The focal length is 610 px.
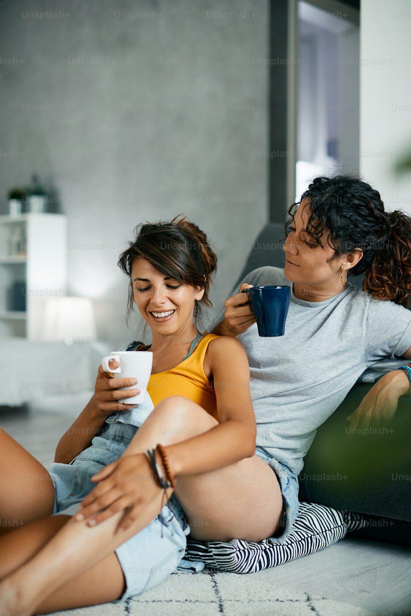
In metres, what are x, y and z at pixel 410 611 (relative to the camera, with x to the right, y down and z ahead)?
(0.42, 0.62, 1.24)

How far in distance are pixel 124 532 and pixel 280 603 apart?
397 millimetres

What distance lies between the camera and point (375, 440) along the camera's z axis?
1.50 meters

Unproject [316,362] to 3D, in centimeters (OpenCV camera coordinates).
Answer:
(29, 14, 157)

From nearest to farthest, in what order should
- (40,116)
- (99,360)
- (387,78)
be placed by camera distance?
1. (387,78)
2. (99,360)
3. (40,116)

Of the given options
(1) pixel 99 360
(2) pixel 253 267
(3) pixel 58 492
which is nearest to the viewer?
(3) pixel 58 492

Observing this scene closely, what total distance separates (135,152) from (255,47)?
1285mm

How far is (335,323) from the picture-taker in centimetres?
160

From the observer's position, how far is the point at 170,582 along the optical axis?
1361 mm

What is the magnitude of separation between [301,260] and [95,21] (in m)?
4.21

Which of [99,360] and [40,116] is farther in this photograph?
[40,116]

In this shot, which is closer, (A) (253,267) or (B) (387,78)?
(A) (253,267)

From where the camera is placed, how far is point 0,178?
617cm

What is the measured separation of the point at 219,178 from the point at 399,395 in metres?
2.87

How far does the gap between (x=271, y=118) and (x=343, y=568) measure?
3014 millimetres

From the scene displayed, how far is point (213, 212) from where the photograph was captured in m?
4.11

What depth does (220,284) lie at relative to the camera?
13.1 ft

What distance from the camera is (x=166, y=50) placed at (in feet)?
14.5

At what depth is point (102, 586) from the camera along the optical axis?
3.90 ft

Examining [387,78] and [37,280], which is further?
[37,280]

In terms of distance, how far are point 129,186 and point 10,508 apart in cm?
375

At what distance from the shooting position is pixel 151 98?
4551mm

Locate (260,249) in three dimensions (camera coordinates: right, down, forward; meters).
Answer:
(0.20, -0.21, 2.17)
